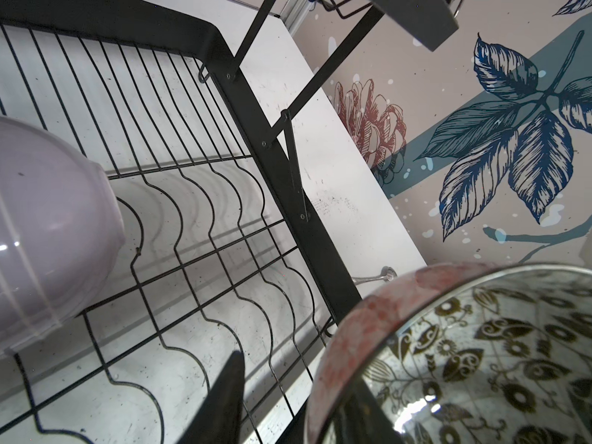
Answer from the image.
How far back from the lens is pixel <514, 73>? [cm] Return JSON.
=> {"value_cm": 43.4}
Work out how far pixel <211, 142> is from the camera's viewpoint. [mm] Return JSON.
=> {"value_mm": 302}
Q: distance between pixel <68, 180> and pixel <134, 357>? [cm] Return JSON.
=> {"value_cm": 13.6}
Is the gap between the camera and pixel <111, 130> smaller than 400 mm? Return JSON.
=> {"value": true}
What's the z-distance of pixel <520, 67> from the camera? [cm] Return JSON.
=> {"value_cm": 42.8}
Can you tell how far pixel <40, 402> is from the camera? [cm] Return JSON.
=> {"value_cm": 14.9}
